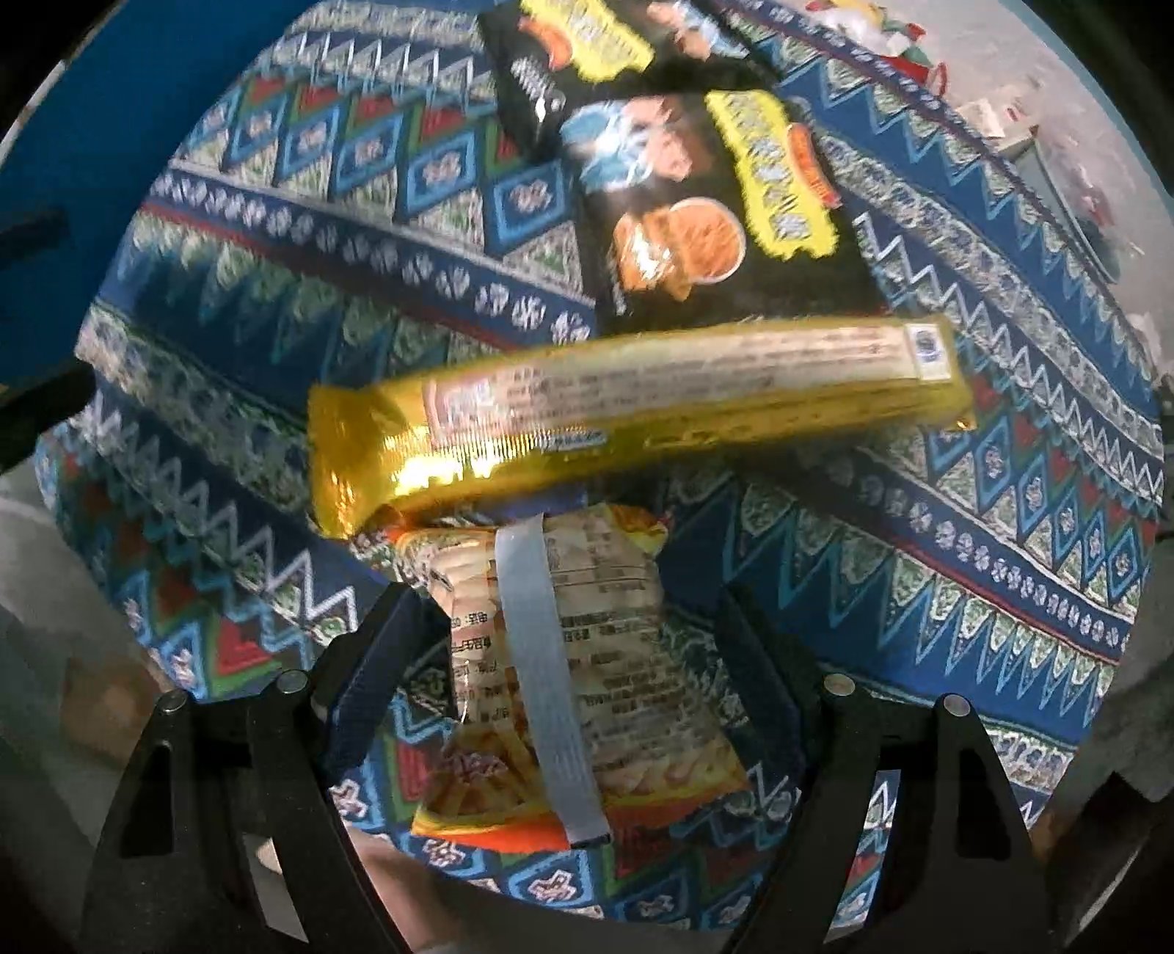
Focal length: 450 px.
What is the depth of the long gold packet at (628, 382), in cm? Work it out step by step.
True size ≈ 3.0 cm
Opposite edges: (621, 338), (643, 463)
Size in pixels = sqrt((643 - 621)^2 + (463 - 338)^2) = 127 px
Distance = focal length * true size / size in pixels = 450 * 3.0 / 127 = 10.6 cm
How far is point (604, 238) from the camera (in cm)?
11.6
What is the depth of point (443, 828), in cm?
7.2
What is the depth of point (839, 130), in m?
0.12
